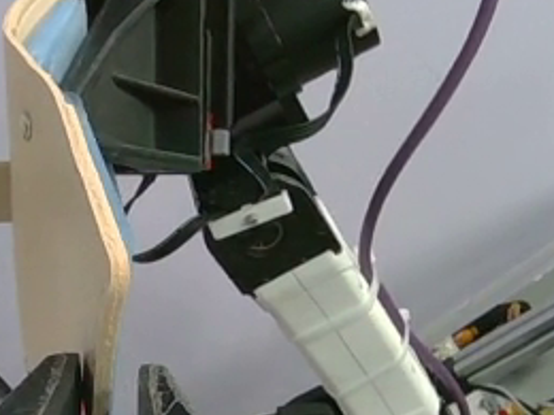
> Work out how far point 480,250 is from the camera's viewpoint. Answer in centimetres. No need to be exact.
90 cm.
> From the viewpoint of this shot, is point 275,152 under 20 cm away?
No
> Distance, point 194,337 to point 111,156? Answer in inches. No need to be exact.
Somewhere around 26 in.
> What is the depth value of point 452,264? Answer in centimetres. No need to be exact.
Approximately 90 cm.
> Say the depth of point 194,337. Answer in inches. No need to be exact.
About 35 in.
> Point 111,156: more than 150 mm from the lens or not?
Yes
